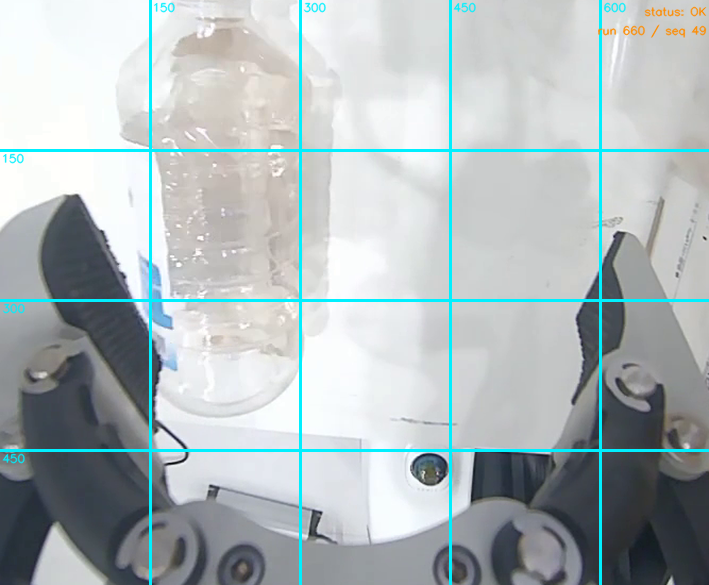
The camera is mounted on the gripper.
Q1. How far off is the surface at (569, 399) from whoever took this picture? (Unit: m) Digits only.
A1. 0.285

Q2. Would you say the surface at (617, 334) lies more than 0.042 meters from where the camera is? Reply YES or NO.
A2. YES

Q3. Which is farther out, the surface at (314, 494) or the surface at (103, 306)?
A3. surface at (314, 494)

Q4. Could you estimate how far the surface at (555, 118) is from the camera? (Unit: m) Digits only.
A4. 0.200

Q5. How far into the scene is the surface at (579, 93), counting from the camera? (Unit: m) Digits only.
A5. 0.193

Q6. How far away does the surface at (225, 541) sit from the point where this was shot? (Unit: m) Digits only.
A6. 0.064

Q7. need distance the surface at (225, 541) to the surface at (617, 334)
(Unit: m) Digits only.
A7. 0.078

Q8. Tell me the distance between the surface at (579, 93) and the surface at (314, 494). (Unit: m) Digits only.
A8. 1.260

